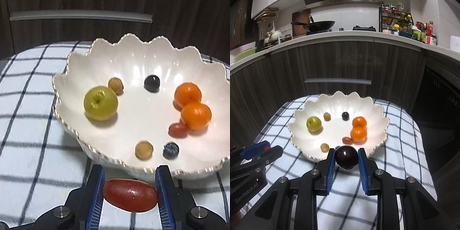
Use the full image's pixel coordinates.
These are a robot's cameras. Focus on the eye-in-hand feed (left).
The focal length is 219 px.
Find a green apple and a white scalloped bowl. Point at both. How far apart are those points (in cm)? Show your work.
Green apple: at (100, 103), depth: about 28.8 cm
White scalloped bowl: at (217, 84), depth: about 35.2 cm
Difference in the image plane: about 19.4 cm
Depth difference = 35.2 - 28.8 = 6.4 cm
Distance = sqrt(difference in the image plane^2 + depth difference^2) = sqrt(19.4^2 + 6.4^2) = 20.4 cm
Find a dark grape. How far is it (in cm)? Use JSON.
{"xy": [152, 83], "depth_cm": 36.5}
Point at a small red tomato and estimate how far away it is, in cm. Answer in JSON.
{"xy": [177, 130], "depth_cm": 30.4}
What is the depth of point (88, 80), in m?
0.347
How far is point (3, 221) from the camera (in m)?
0.198
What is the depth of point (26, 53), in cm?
42.3
